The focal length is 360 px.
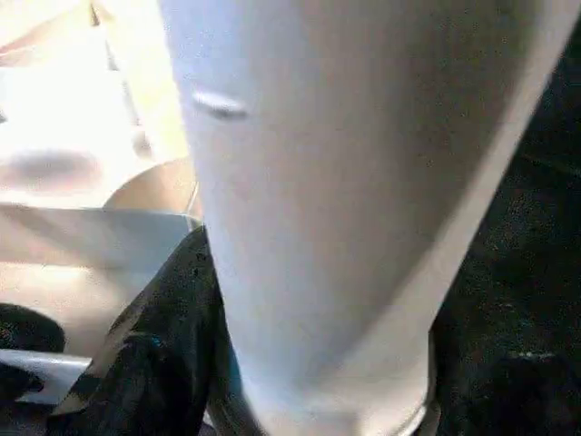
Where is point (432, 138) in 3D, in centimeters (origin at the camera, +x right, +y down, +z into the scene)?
(1.7, -1.0, 4.2)

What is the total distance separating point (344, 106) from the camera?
0.129 feet

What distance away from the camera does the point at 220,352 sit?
3.20 inches

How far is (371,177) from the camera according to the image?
0.044 metres

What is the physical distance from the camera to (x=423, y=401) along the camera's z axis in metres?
0.080

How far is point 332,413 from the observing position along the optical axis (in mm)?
78

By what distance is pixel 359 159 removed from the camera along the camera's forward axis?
43mm

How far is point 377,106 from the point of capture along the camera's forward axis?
0.039 metres

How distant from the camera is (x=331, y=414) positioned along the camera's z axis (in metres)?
0.078

